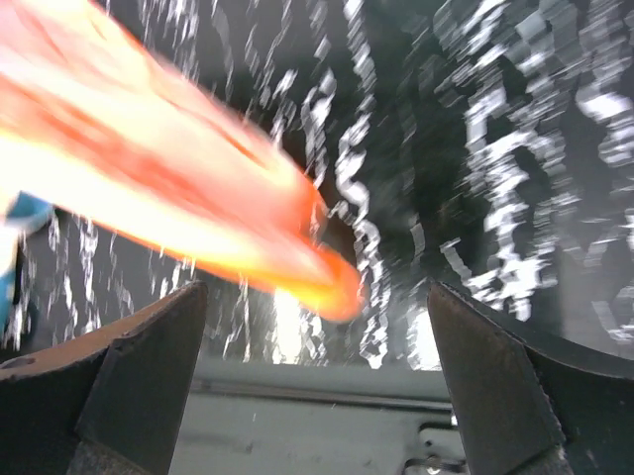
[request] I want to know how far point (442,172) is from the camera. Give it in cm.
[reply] That's 36.1 centimeters.
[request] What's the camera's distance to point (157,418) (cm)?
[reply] Close to 10.5 centimeters.
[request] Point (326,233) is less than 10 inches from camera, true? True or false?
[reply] False
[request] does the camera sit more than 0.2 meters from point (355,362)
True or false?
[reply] True
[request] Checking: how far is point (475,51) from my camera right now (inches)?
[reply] Point (475,51) sits about 13.7 inches away.
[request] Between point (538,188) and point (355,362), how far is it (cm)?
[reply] My estimate is 23.8 centimeters.
